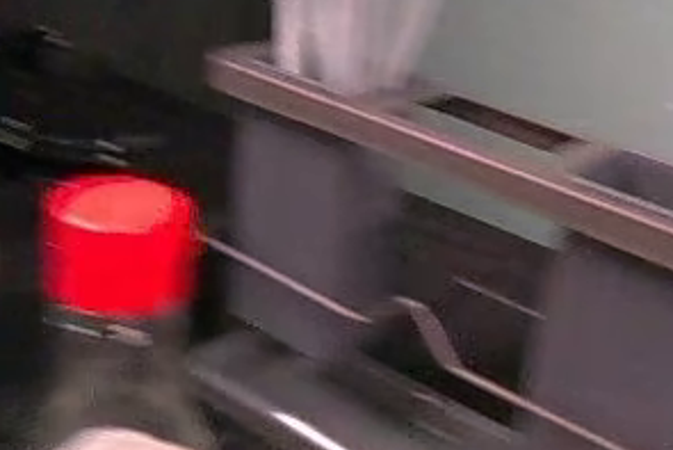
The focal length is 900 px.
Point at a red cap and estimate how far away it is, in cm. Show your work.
Pixel: (122, 240)
Edges: (44, 245), (199, 245)
Apparent size = 199 - 44 = 155 px
Real size ≈ 3.5 cm
Distance from the camera = focal length × real size / apparent size = 900 × 3.5 / 155 = 20.3 cm
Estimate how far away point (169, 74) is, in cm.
102.2
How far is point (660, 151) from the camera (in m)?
0.901
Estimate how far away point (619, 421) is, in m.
0.305
